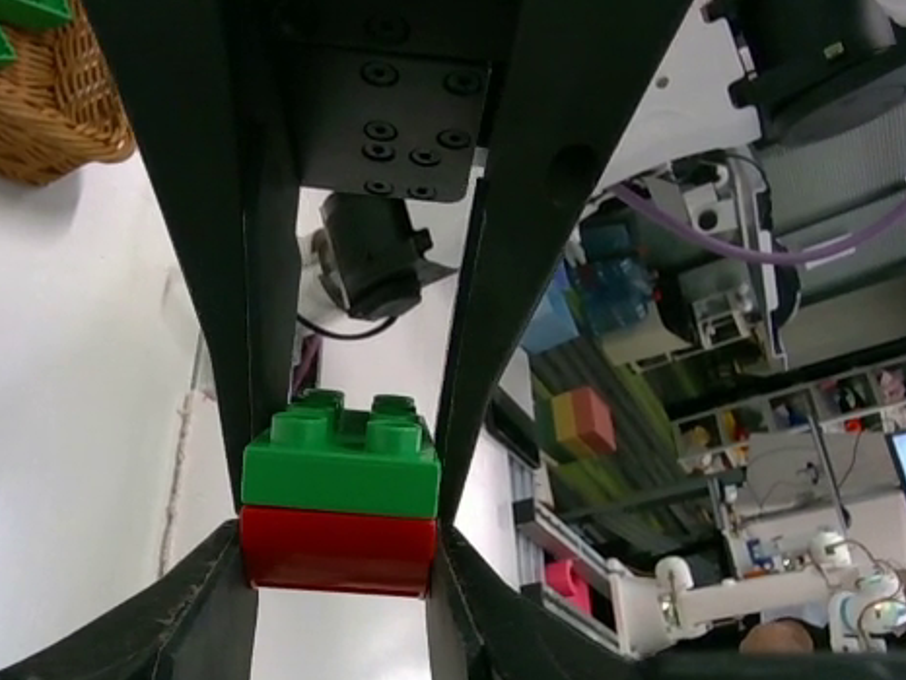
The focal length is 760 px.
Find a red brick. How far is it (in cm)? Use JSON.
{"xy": [337, 560], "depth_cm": 12.8}
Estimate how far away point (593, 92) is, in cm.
10.3
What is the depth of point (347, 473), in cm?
12.3
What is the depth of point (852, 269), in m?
4.539
